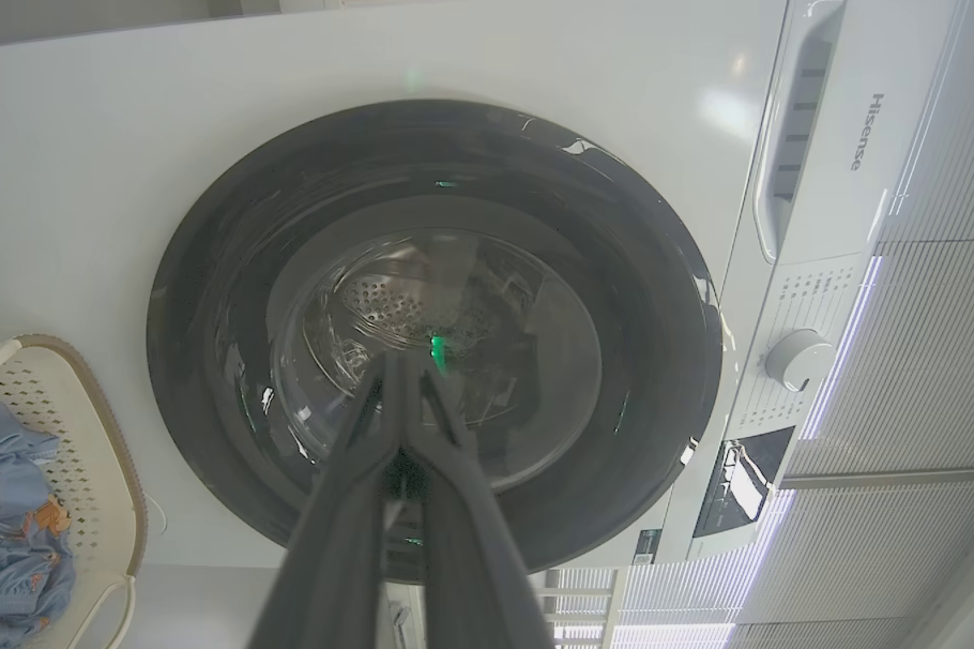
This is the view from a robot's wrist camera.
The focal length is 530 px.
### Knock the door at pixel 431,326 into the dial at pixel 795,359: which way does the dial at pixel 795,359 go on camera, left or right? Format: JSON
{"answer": "right"}

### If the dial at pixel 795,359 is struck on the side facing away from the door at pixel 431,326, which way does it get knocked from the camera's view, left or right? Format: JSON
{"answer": "left"}

